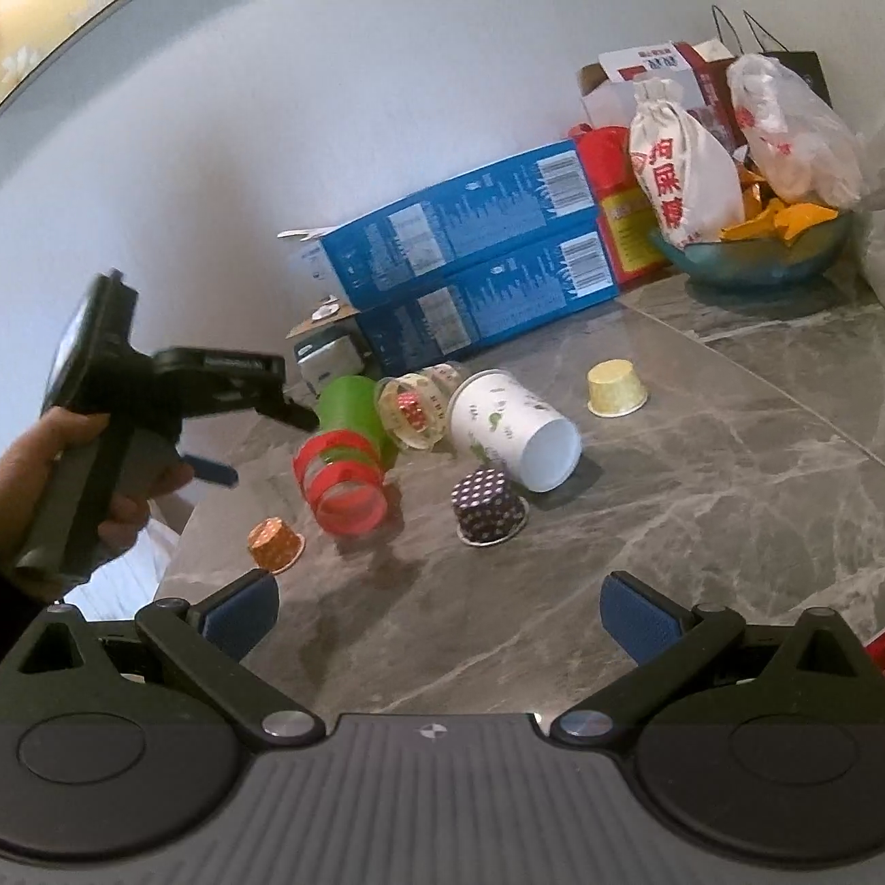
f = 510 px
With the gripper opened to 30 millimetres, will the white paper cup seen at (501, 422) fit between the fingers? No
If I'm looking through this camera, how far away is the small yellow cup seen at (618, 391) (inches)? 14.3
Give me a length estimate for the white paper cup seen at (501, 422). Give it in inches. 3.9
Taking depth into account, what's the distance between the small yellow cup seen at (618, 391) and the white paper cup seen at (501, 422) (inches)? 4.1
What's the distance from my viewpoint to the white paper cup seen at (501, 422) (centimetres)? 32.7
